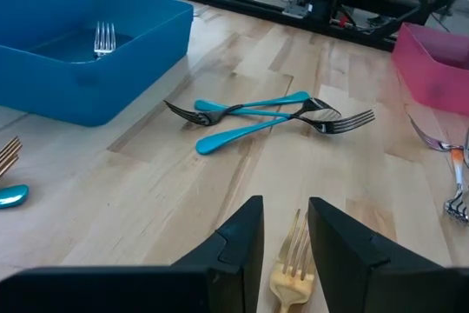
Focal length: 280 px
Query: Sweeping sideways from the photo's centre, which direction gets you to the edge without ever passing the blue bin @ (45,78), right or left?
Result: Right
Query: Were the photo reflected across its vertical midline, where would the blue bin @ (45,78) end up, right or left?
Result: Right
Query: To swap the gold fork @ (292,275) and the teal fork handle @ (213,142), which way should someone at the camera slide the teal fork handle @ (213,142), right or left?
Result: Right
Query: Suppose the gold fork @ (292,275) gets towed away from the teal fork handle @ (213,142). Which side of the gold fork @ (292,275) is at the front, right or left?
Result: Right
